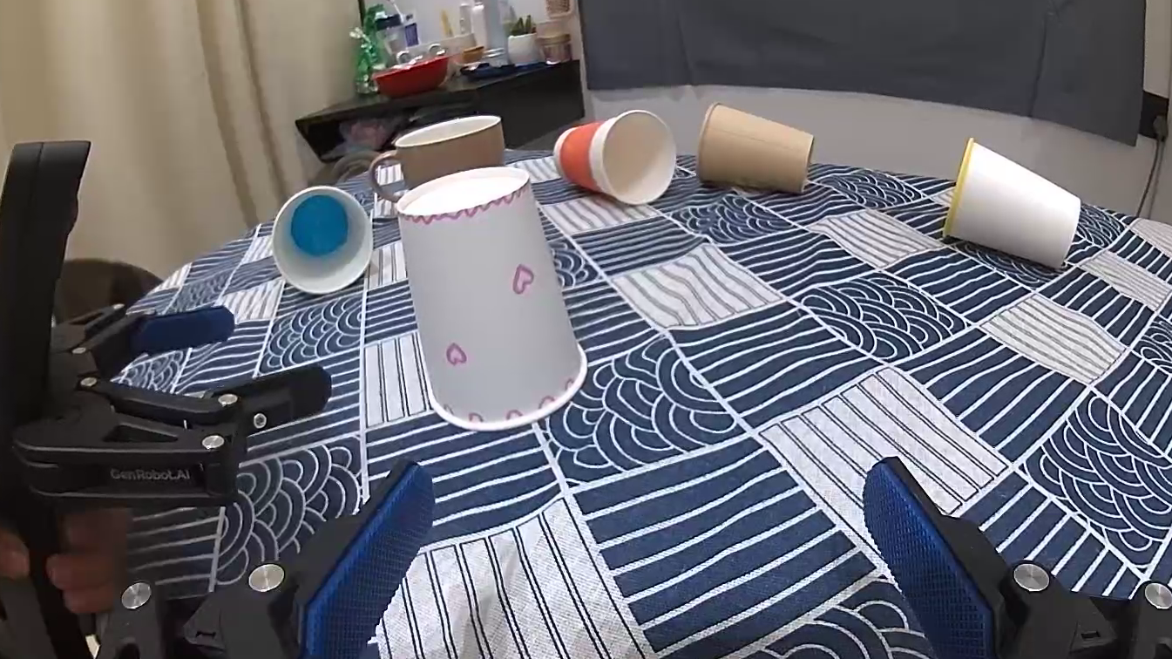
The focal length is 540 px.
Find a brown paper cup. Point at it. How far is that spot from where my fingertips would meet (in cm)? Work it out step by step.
Where the fingertips would meet: at (644, 463), depth: about 12.9 cm
Brown paper cup: at (741, 149), depth: about 40.9 cm
Forward = object depth - fingertip depth = 40.9 - 12.9 = 28.0 cm
Right of the fingertips: about 8.0 cm
Down from the fingertips: about -16.9 cm
Straight-line distance = sqrt(forward^2 + right^2 + down^2) = sqrt(28.0^2 + 8.0^2 + (-16.9)^2) = 33.7 cm
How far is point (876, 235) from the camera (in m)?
0.35
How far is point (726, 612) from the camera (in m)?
0.14
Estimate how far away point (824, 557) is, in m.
0.15
